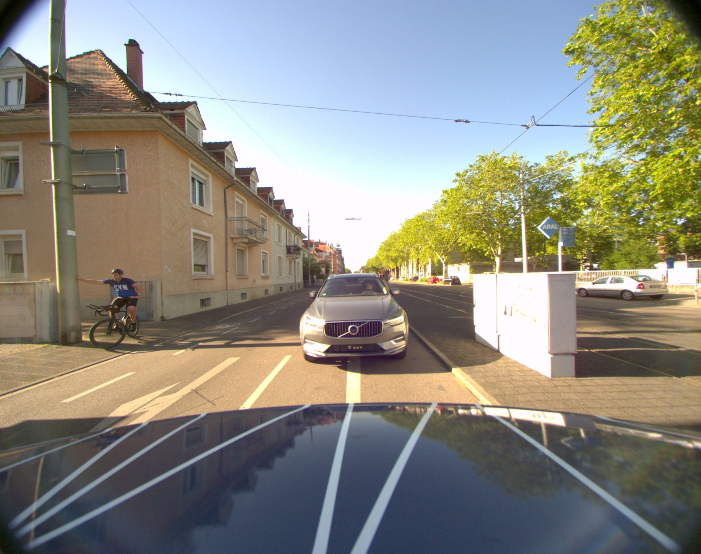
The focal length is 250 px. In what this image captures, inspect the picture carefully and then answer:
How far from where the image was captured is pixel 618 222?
142 ft

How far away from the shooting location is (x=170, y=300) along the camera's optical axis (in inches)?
382

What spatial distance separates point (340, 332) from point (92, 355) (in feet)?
20.5

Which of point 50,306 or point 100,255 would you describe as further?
point 100,255

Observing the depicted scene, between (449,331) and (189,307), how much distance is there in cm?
1056

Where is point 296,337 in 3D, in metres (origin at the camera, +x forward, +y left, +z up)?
(4.09, 0.91, -0.96)

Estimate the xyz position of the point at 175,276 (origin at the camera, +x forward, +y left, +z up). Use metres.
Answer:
(10.05, 7.20, 0.12)

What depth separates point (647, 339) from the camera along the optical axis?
18.2 feet

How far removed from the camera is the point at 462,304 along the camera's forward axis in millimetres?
12589

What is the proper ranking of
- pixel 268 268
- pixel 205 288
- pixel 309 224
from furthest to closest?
1. pixel 309 224
2. pixel 268 268
3. pixel 205 288

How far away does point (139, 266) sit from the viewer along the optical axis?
9.24m

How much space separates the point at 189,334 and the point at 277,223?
17.0m

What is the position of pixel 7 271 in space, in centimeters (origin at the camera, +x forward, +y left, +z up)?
(955, 1335, 33)

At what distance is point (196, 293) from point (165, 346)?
5.20 m

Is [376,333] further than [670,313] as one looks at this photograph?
No

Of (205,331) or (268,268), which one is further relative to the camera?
(268,268)

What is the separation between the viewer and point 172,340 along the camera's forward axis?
286 inches

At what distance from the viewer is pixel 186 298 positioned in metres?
10.6

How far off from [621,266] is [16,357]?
36.3 m

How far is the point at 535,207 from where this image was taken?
28.8 meters

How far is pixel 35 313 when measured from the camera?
228 inches

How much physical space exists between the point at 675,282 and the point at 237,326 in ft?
81.0

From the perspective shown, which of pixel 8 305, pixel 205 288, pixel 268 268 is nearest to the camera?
pixel 8 305
